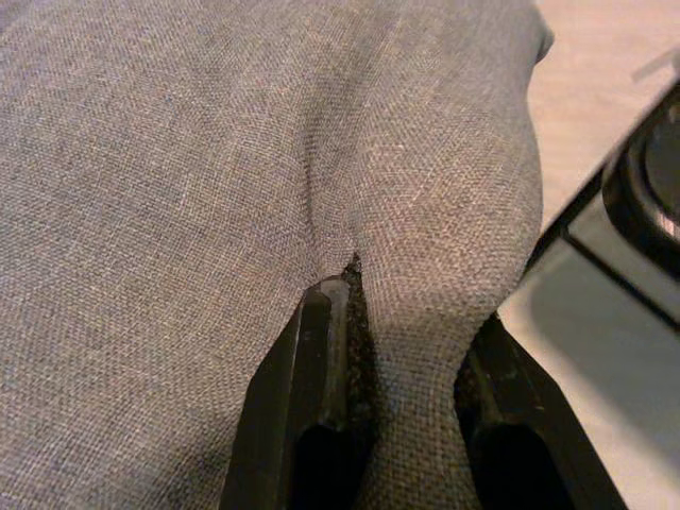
(1) What is the depth value of the spot at pixel <12, 276>? Roughly is fine. Tell me briefly.
Solution: Its depth is about 9 centimetres.
(2) Guess how far the spot at pixel <167, 435> is from the lens. Roughly is fine. Tell me briefly.
Solution: That's 8 centimetres.
(3) Depth-wise, which is further back, the spot at pixel <56, 128> or the spot at pixel <73, 352>? Tell me briefly.
Solution: The more distant is the spot at pixel <56, 128>.
(4) Given 20 centimetres, is the spot at pixel <46, 117> nearer the camera than that? Yes or no?
Solution: yes
